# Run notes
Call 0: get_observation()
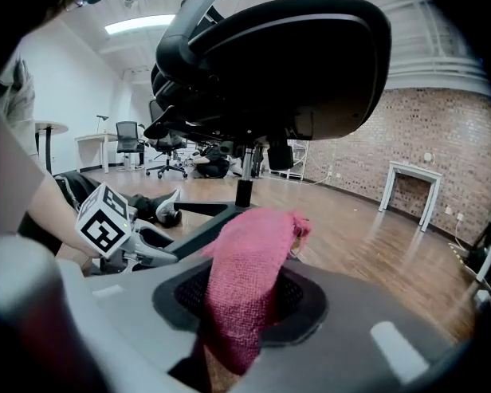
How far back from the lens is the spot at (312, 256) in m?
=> It's 0.43 m away.
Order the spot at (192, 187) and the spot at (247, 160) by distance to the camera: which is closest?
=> The spot at (247, 160).
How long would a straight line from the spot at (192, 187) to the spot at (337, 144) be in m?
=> My estimate is 3.24 m.
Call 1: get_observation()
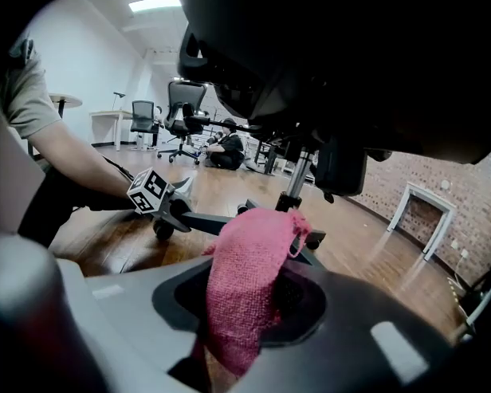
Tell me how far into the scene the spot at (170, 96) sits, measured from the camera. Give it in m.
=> The camera is 1.12 m from the spot at (170, 96).
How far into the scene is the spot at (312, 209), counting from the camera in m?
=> That's 1.07 m.
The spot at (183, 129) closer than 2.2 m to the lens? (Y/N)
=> Y.
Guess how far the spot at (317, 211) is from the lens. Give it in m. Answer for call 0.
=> Estimated at 0.97 m.
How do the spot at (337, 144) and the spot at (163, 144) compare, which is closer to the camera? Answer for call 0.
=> The spot at (163, 144) is the nearer one.
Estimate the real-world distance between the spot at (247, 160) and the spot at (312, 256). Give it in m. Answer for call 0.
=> 0.45 m or so.
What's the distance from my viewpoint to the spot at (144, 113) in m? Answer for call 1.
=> The camera is 1.61 m from the spot at (144, 113).
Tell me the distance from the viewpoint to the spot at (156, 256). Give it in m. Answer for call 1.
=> Somewhere near 0.29 m.
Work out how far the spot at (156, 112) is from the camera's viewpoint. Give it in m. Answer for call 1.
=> Maybe 1.84 m.
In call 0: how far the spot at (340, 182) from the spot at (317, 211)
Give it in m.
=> They're about 2.16 m apart.
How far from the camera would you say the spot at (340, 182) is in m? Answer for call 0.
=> Its depth is about 2.38 m.
